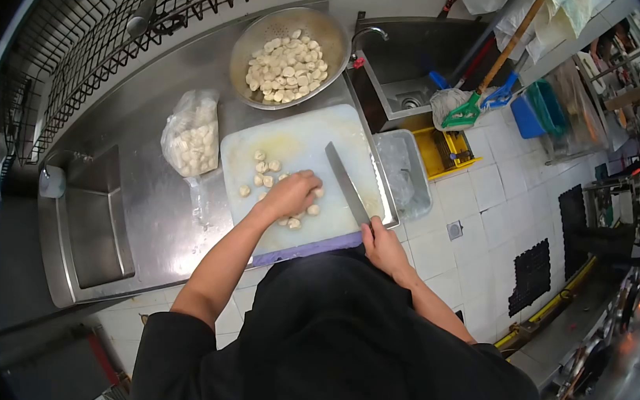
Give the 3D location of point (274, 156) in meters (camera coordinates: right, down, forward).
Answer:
(-0.119, -0.115, 0.620)

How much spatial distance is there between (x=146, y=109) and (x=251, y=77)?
0.461m

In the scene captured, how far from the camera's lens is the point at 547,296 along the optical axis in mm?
1294

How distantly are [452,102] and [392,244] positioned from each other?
66.2 centimetres

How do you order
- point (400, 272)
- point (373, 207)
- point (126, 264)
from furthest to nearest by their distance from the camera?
point (126, 264), point (373, 207), point (400, 272)

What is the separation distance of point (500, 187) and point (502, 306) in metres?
0.947

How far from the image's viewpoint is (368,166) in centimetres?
61.3

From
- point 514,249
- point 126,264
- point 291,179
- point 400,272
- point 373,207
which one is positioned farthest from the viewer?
point 514,249

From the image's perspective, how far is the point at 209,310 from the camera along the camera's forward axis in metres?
0.347

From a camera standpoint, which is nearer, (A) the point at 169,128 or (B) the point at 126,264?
(A) the point at 169,128

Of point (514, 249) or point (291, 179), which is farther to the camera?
point (514, 249)

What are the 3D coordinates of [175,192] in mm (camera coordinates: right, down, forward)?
(-449, -26, 649)

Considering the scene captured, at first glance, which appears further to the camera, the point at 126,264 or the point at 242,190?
the point at 126,264

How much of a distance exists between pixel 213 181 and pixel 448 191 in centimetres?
145.1

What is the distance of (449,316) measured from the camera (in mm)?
376

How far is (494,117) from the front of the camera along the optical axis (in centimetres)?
144.5

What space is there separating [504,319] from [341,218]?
1829mm

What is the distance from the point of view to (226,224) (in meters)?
0.640

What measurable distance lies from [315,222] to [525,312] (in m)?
2.074

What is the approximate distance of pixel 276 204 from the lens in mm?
485

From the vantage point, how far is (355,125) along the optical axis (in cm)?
62.0

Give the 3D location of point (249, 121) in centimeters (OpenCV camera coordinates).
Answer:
(-21.2, -23.3, 67.4)

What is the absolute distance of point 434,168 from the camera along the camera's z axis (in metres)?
1.357
